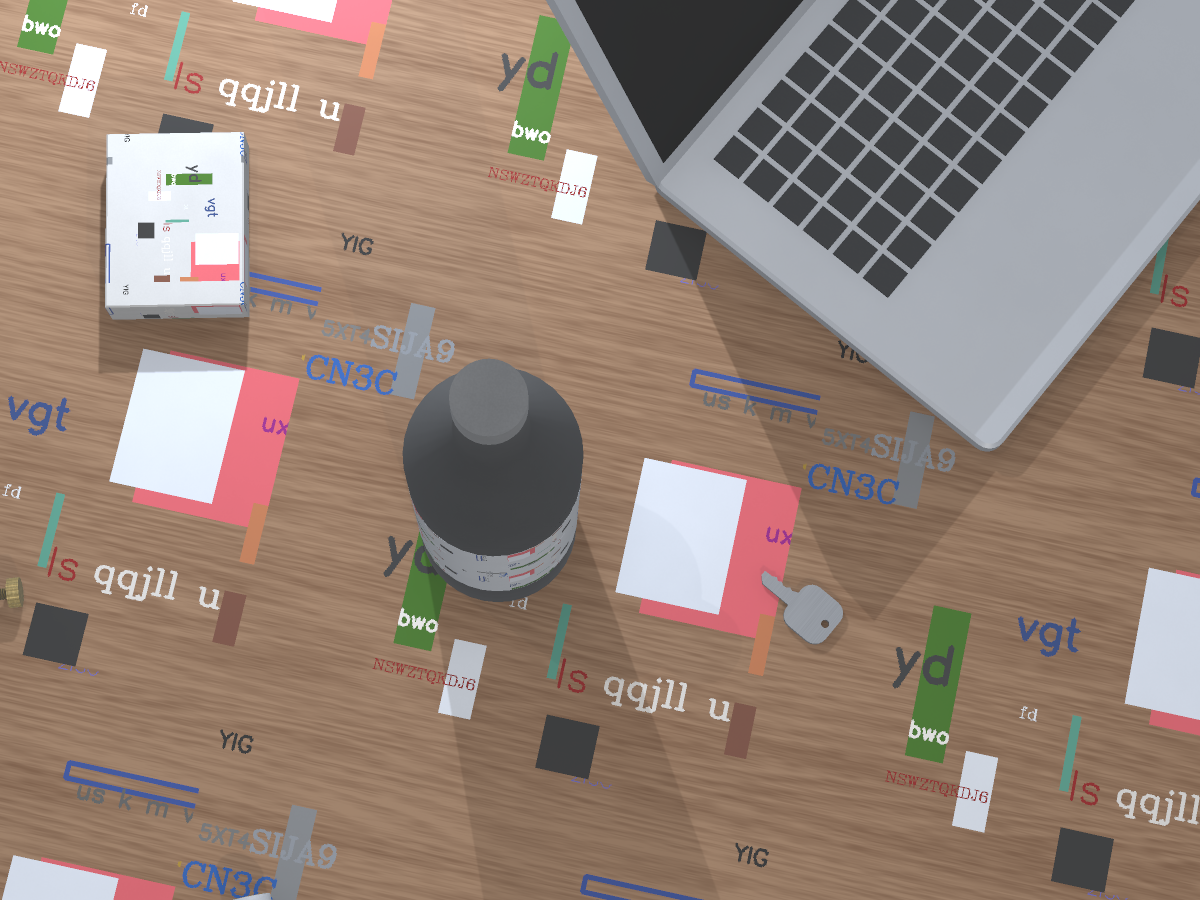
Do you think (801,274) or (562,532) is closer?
(562,532)

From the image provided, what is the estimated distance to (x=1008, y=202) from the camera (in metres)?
1.327

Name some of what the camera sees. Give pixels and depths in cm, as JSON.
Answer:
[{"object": "key", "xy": [806, 609], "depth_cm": 129.5}, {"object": "box", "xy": [177, 225], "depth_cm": 129.9}]

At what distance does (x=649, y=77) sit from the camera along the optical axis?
127.2 cm

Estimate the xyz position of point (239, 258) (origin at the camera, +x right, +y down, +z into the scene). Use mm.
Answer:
(-175, -93, 1297)

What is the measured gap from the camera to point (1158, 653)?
4.259ft

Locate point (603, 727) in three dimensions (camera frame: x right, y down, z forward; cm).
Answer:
(0.2, 13.4, 128.5)

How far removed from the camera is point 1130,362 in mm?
1325

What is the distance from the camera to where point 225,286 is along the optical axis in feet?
4.246

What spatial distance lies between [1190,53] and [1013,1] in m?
0.093

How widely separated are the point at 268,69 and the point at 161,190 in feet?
0.295

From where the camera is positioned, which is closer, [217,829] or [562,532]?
[562,532]

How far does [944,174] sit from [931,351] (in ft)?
0.298

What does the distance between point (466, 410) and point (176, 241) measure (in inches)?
13.49

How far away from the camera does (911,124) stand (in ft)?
4.370

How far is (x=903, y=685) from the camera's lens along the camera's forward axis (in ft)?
4.240

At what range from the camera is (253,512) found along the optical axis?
130.0cm
